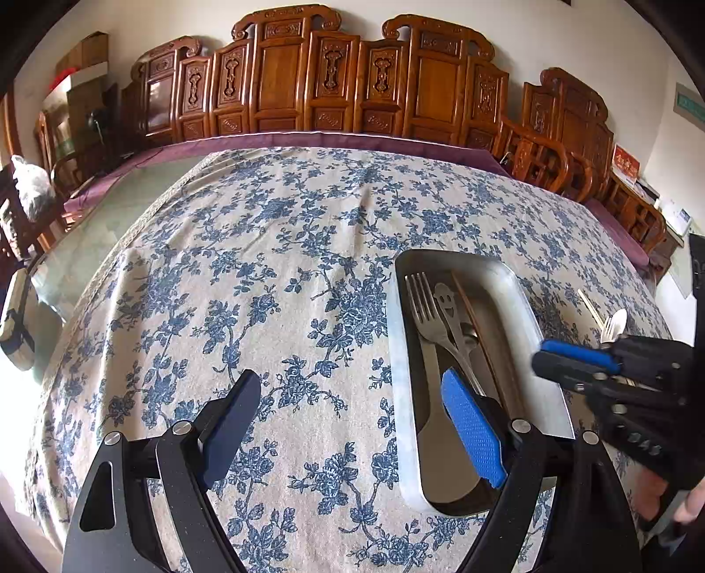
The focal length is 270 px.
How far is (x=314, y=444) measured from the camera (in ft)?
0.568

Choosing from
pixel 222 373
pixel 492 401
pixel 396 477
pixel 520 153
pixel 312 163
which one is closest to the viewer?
pixel 492 401

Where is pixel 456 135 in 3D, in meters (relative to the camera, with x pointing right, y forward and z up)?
(0.477, 1.005, 0.753)

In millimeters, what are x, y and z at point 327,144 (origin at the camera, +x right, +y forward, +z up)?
(-90, 882, 575)

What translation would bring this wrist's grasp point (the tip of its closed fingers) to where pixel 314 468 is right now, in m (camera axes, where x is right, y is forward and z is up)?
(-0.026, 0.031, -0.082)

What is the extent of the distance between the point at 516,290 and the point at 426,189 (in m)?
0.288

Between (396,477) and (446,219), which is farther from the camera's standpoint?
(446,219)

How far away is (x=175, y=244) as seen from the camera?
30.2cm

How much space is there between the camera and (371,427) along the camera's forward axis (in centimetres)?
18.4

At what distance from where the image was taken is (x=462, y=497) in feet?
0.424

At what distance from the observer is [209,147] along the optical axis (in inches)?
35.27

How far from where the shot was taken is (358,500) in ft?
0.485

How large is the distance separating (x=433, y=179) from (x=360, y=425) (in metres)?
0.460

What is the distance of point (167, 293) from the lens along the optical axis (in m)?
0.251

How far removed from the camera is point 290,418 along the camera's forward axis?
0.606ft

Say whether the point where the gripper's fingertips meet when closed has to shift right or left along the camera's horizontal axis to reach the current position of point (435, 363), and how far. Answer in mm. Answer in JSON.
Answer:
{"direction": "right", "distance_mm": 63}

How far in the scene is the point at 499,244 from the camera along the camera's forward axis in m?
0.348

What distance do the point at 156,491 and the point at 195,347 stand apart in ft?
0.446

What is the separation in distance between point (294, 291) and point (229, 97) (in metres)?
1.272

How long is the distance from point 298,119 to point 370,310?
3.740 feet

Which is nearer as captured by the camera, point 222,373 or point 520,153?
point 222,373

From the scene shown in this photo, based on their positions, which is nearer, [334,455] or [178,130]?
[334,455]

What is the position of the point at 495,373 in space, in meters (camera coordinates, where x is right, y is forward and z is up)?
(0.119, 0.197, -0.061)

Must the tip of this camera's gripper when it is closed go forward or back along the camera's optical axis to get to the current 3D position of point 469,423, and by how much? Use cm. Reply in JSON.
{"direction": "back", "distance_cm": 4.6}

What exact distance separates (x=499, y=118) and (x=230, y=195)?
48.40 inches

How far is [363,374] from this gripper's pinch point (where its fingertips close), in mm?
86

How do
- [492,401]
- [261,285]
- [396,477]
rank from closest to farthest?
[492,401], [396,477], [261,285]
